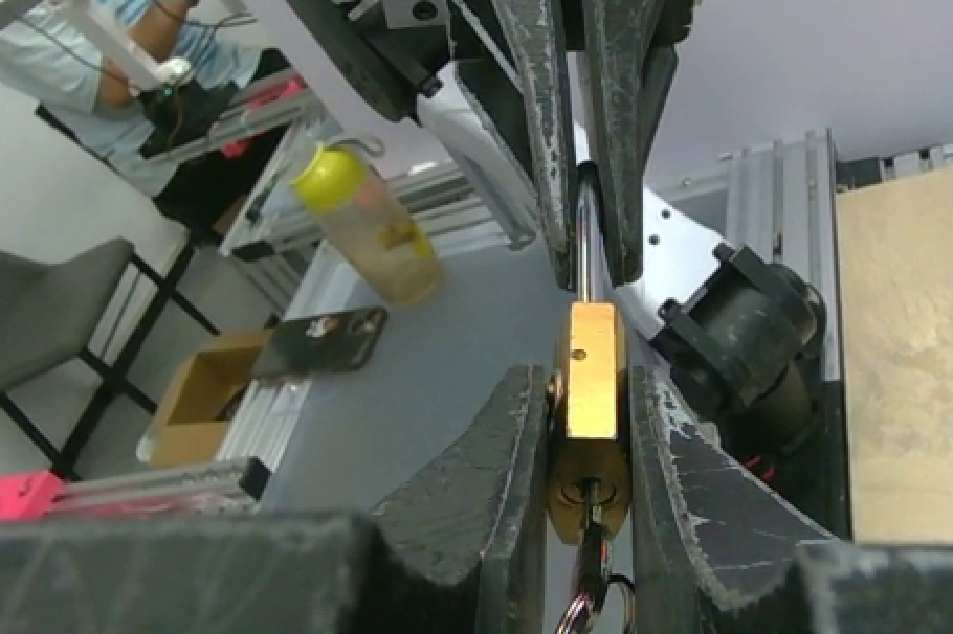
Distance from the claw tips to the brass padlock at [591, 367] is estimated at 1.9 cm.
